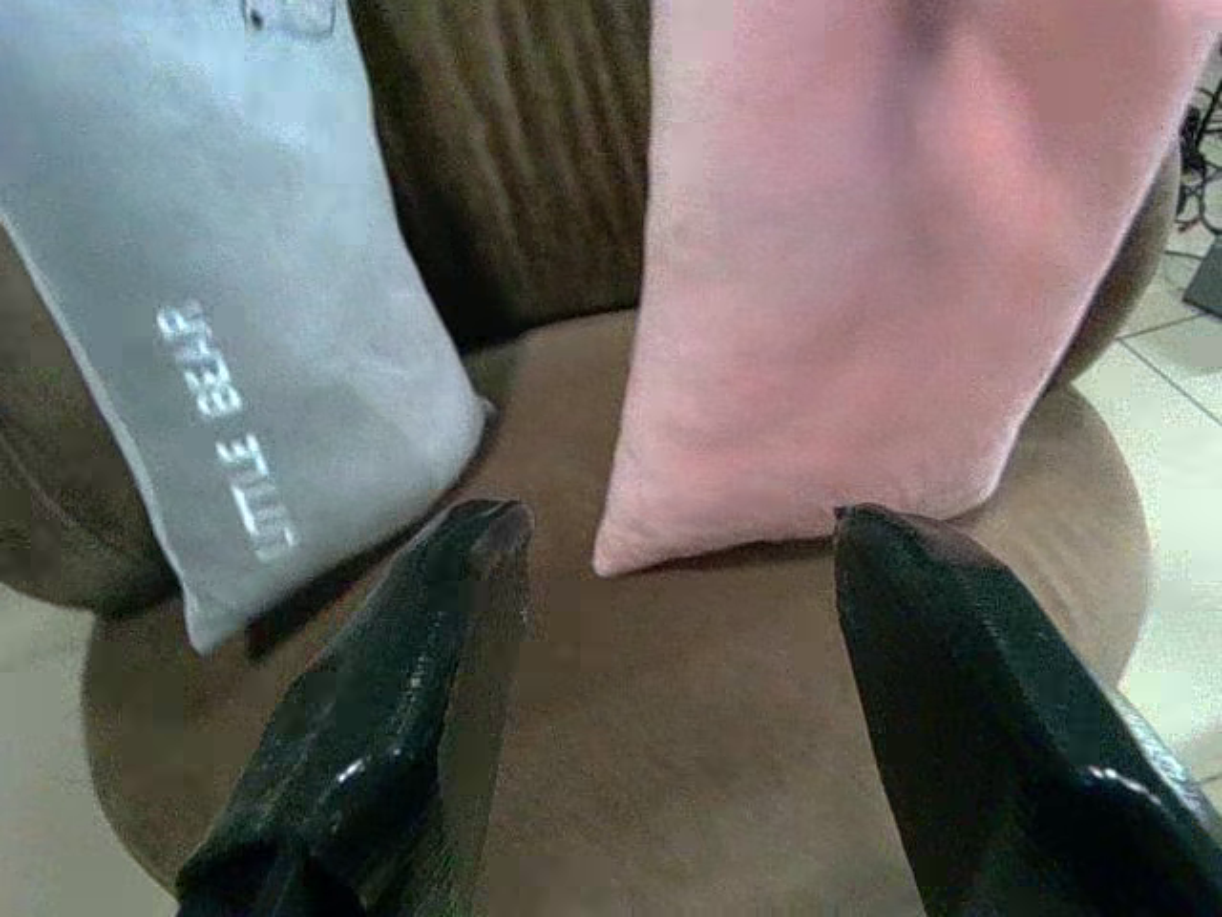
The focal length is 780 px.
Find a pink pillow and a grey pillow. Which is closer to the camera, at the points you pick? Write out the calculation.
Pink pillow: pixel (898, 190), depth ≈ 32.7 cm
Grey pillow: pixel (197, 211), depth ≈ 40.5 cm
Depths: 32.7 < 40.5
Answer: pink pillow
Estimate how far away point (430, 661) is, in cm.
6.6
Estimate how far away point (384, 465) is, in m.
0.498
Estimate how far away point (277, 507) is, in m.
0.458
